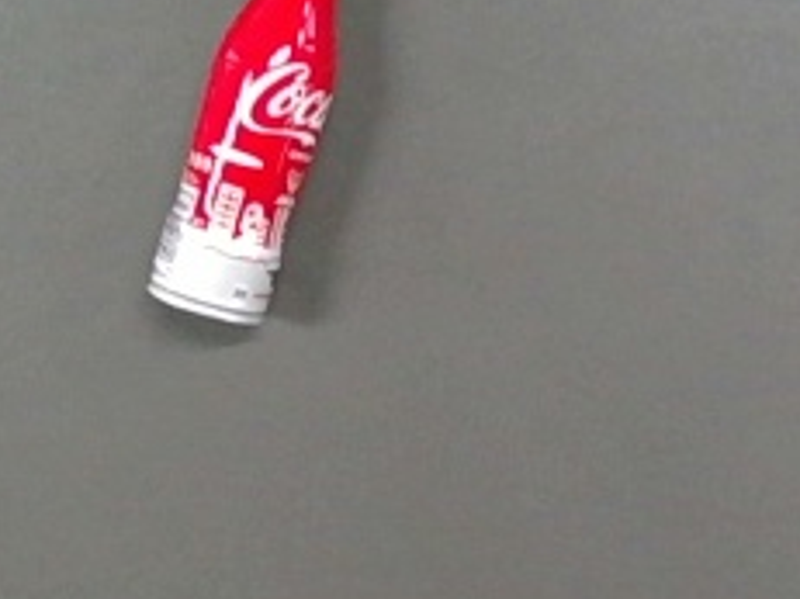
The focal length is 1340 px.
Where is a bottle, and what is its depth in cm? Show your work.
Position in the image: (258, 119)
Edge pixels: (204, 84), (324, 120)
Apparent size = √((324 - 204)² + (120 - 84)²) = 125 px
Real size ≈ 5.2 cm
Distance from the camera = focal length × real size / apparent size = 1340 × 5.2 / 125 = 55.7 cm
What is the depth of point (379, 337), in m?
0.621
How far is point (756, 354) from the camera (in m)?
0.621
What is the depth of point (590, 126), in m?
0.603
